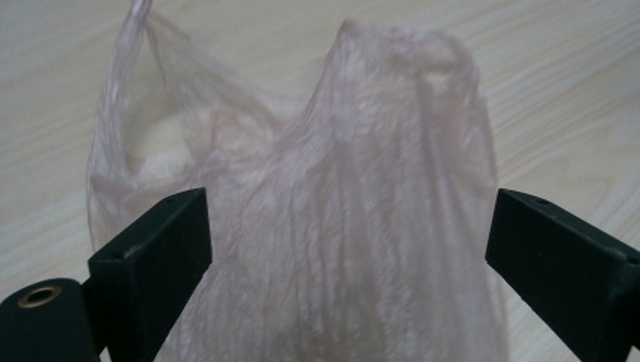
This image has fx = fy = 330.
Q: For this image, is the camera closer to the spot at column 400, row 291 or not, when compared with the spot at column 44, row 284?
A: No
Q: In three-dimensional space, how far apart are the bag at column 332, row 227 and the spot at column 577, row 341 (inches)?
A: Roughly 4.1 inches in a straight line.
Q: Depth to the bag at column 332, row 227, please. [inches]
A: Looks like 6.3 inches.
Q: The spot at column 301, row 46 is how far from the spot at column 553, row 110 (inches)?
A: Roughly 6.4 inches in a straight line.
Q: Would you say the spot at column 316, row 341 lies more than 2.6 inches from where the camera is?
A: Yes
